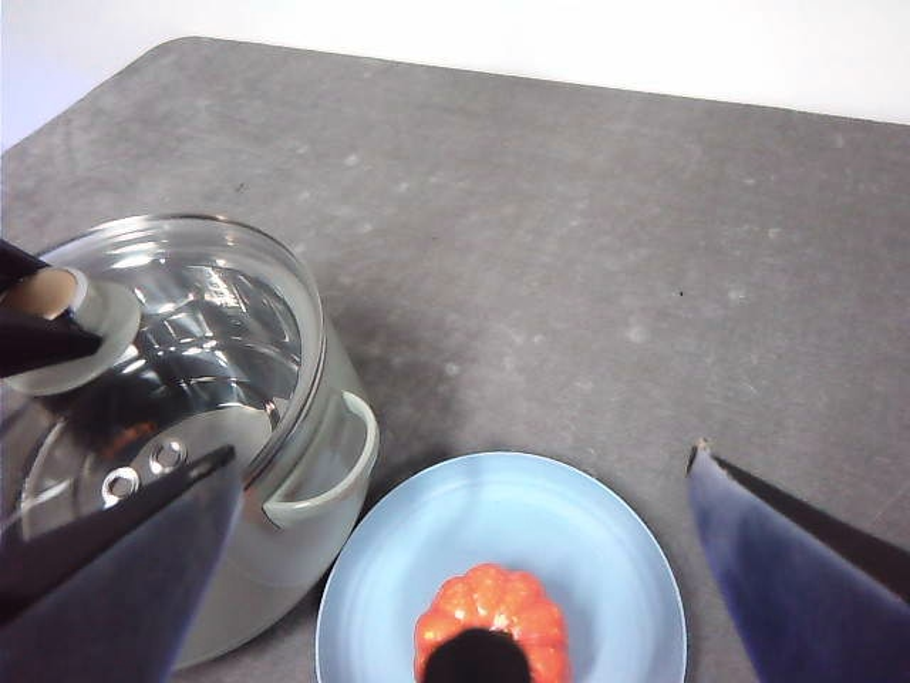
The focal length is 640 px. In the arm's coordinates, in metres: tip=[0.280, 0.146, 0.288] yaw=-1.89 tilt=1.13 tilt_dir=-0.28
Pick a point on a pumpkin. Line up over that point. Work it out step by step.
Pumpkin: pixel (494, 598)
Spot straight below the gripper: (486, 650)
Gap right in the picture ≈ 0.000 m
Gap up in the picture ≈ 0.057 m
Picture right, in the arm's axes = (cos(yaw), sin(yaw)) = (cos(-1.89), sin(-1.89)) = (-0.314, -0.949)
Picture up, in the arm's axes = (-sin(yaw), cos(yaw)) = (0.949, -0.314)
Move = gap right × picture right + gap up × picture up = 0.000 × (-0.314, -0.949) + 0.057 × (0.949, -0.314) = (0.054, -0.018) m
New position = tip + move = (0.280, 0.146) + (0.054, -0.018) = (0.334, 0.128) m
Length of the move = √(0.054² + (-0.018)²) = 0.057 m
Lined up before the move (within 0.02 m)? 0.057 ≥ 0.02, so no
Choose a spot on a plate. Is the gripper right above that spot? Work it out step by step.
Plate: pixel (519, 511)
Spot straight below the gripper: (486, 650)
Gap right in the picture ≈ 0.017 m
Gap up in the picture ≈ 0.130 m
Picture right, in the arm's axes = (cos(yaw), sin(yaw)) = (cos(-1.89), sin(-1.89)) = (-0.314, -0.949)
Picture up, in the arm's axes = (-sin(yaw), cos(yaw)) = (0.949, -0.314)
Move = gap right × picture right + gap up × picture up = 0.017 × (-0.314, -0.949) + 0.130 × (0.949, -0.314) = (0.118, -0.057) m
New position = tip + move = (0.280, 0.146) + (0.118, -0.057) = (0.398, 0.089) m
Length of the move = √(0.118² + (-0.057)²) = 0.131 m
Lined up (within 0.02 m)? 0.131 ≥ 0.02, so no
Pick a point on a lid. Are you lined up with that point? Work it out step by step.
Lid: pixel (219, 366)
Spot straight below the gripper: (486, 650)
Gap right in the picture ≈ -0.191 m
Gap up in the picture ≈ 0.227 m
Picture right, in the arm's axes = (cos(yaw), sin(yaw)) = (cos(-1.89), sin(-1.89)) = (-0.314, -0.949)
Picture up, in the arm's axes = (-sin(yaw), cos(yaw)) = (0.949, -0.314)
Move = gap right × picture right + gap up × picture up = -0.191 × (-0.314, -0.949) + 0.227 × (0.949, -0.314) = (0.275, 0.110) m
New position = tip + move = (0.280, 0.146) + (0.275, 0.110) = (0.555, 0.256) m
Length of the move = √(0.275² + 0.110²) = 0.296 m
Lined up (within 0.02 m)? 0.296 ≥ 0.02, so no
